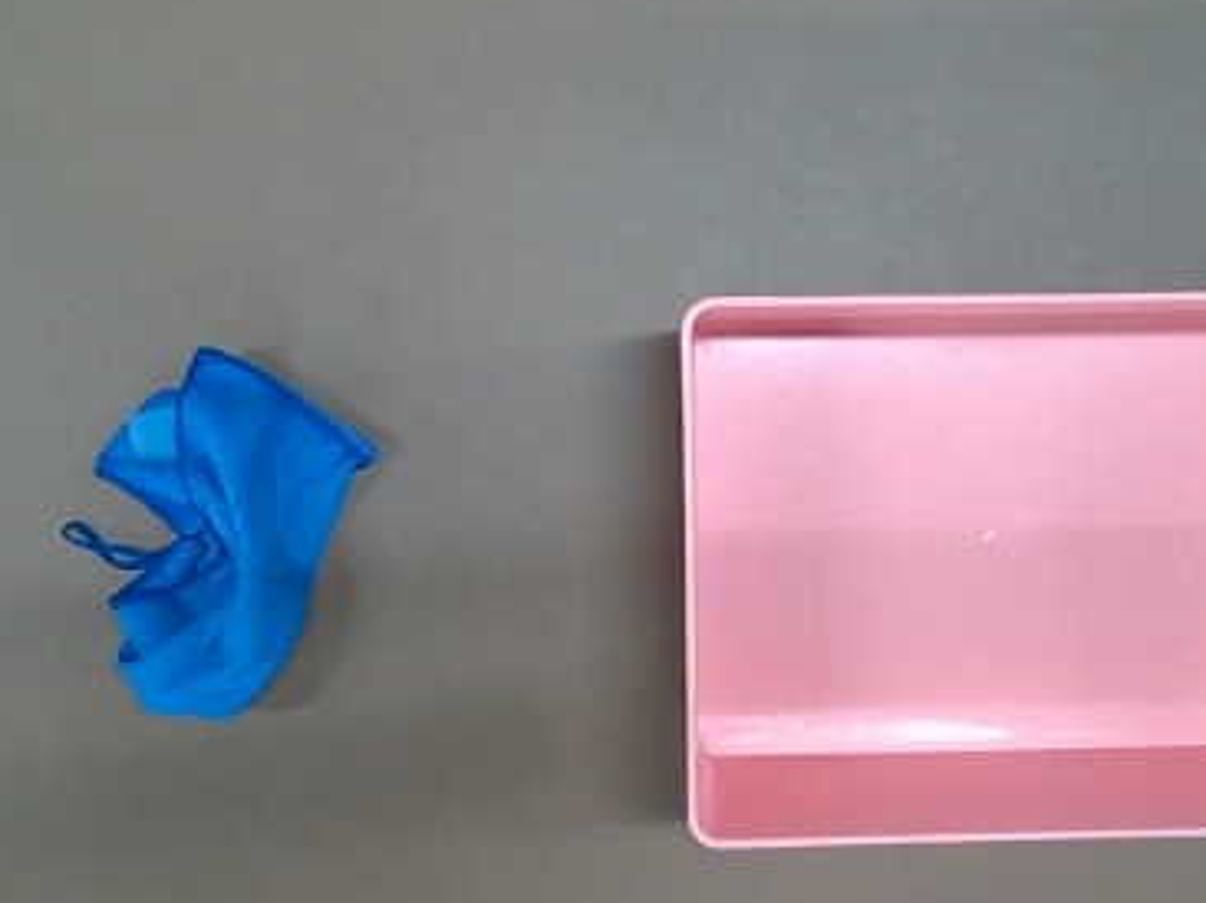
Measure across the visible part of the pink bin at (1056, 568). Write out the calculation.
Actual size ≈ 25.2 cm
Opposite edges: (1057, 298), (1063, 835)
Size in pixels = √((1063 - 1057)² + (835 - 298)²) = 537 px
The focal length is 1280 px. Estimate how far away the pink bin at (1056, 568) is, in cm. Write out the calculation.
Depth = focal length × actual size / size in pixels = 1280 × 25.2 / 537 = 60.1 cm
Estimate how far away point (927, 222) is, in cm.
62.7
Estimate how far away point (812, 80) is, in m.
0.620
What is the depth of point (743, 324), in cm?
61.7
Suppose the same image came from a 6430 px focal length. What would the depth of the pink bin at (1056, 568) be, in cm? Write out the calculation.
Depth = focal length × actual size / size in pixels = 6430 × 25.2 / 537 = 301.7 cm
